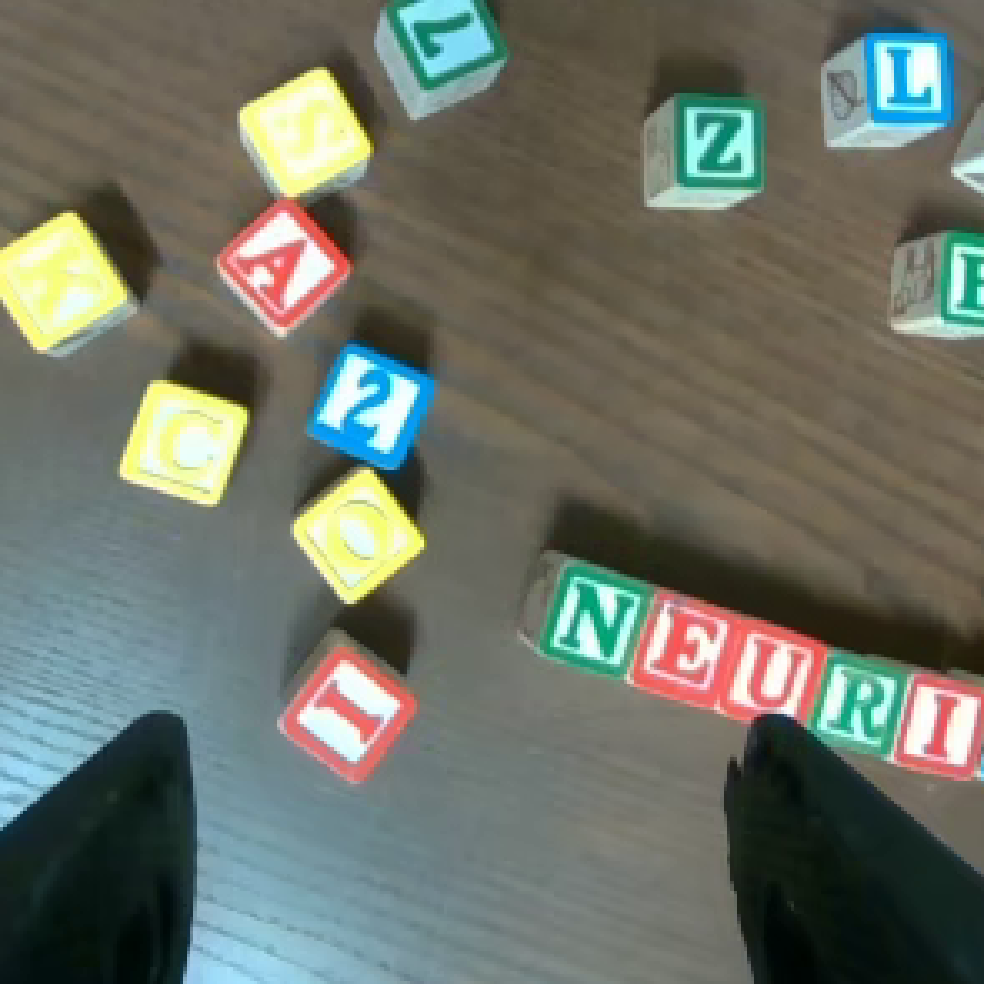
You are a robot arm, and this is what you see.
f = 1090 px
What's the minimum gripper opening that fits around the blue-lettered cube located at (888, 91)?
4.1 centimeters.
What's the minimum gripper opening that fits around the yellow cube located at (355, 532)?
3.0 centimeters.
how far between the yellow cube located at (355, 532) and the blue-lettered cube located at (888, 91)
22.2 centimeters.
